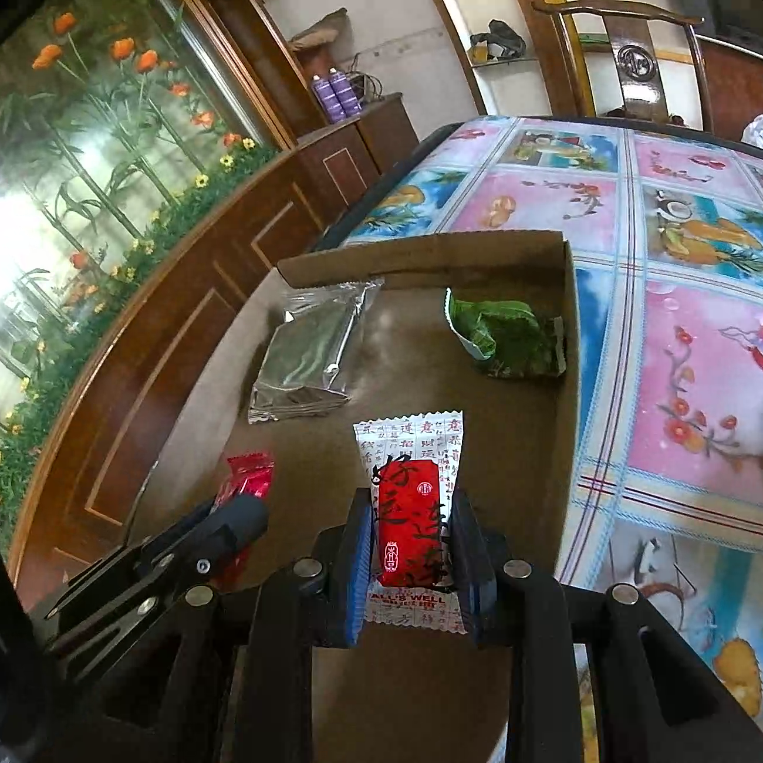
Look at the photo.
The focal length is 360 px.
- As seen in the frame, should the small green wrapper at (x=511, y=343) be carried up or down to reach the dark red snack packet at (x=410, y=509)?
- Down.
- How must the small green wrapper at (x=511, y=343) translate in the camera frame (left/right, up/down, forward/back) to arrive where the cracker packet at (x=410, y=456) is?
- Left: 1.8 inches, then down: 1.8 inches, then back: 1.4 inches.
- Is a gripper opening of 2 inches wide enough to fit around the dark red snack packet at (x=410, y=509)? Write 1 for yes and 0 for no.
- 1
